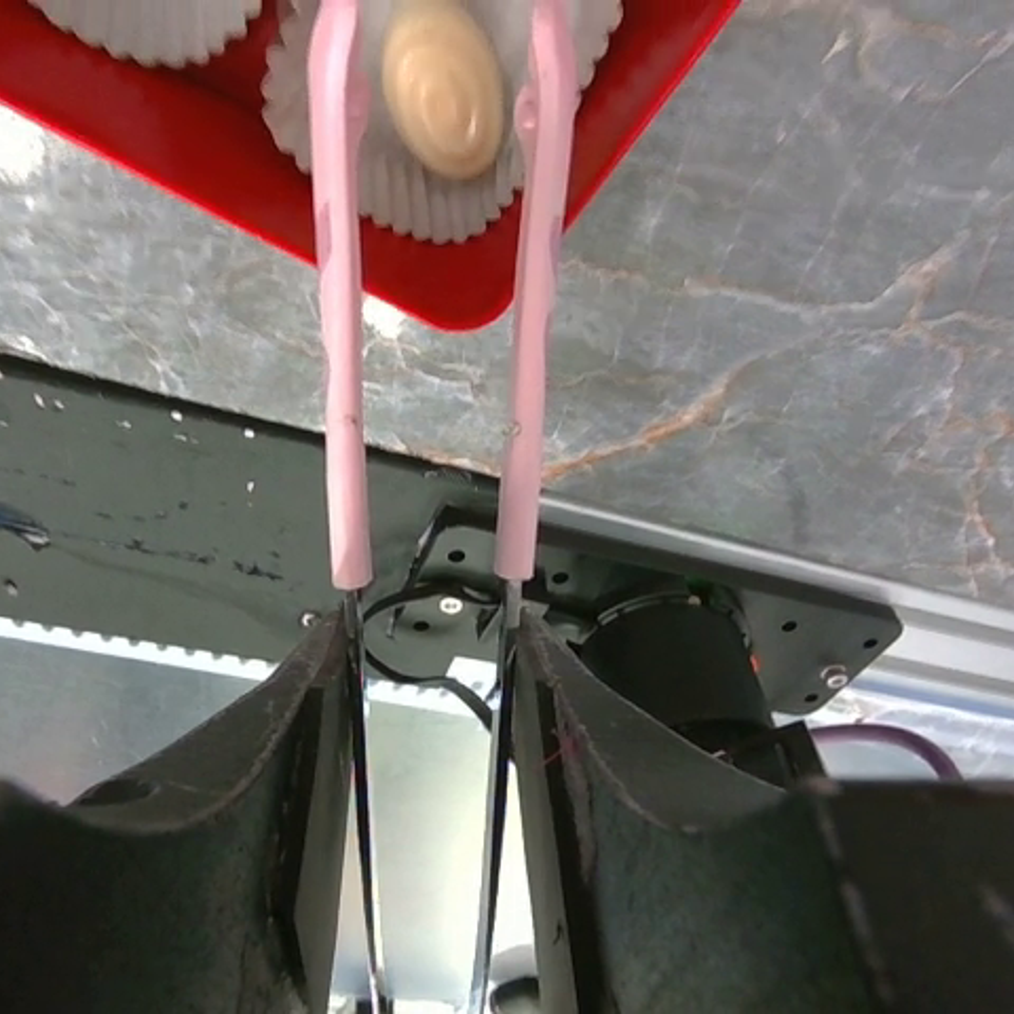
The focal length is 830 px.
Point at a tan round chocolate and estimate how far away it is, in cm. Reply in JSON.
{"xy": [440, 68], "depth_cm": 17.0}
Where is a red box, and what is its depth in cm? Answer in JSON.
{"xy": [182, 127], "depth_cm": 16.5}
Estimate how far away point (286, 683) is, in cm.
10.6
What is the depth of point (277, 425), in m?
0.265
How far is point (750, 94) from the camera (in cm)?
19.9
